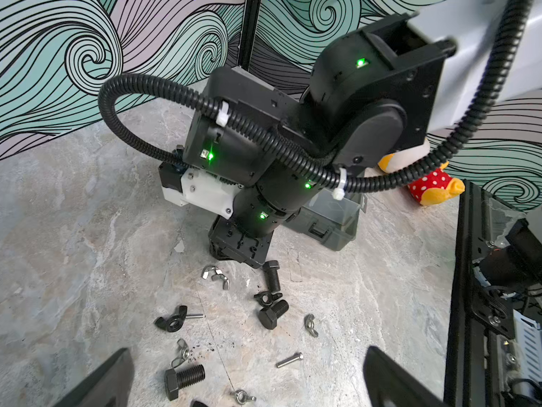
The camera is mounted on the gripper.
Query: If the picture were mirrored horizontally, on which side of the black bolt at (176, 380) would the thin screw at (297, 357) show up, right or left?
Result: left
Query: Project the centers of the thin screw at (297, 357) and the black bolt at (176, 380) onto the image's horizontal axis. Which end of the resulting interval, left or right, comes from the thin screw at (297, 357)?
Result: right
